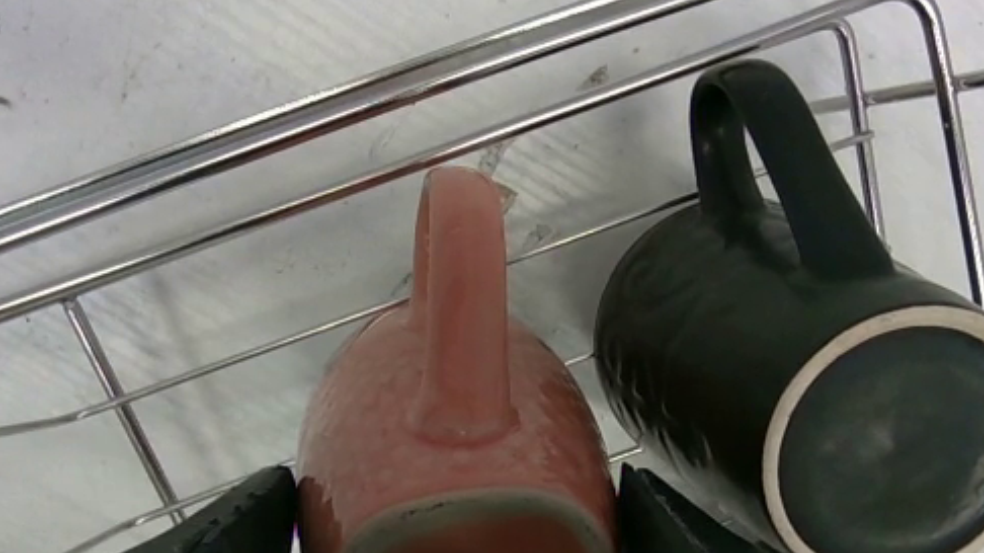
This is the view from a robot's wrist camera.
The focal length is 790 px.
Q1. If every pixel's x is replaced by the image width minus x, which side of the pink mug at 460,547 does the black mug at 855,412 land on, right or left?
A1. left

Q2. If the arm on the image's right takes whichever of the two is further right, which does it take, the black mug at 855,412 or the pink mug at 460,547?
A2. the black mug

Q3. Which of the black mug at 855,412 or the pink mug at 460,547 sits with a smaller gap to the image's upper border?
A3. the black mug

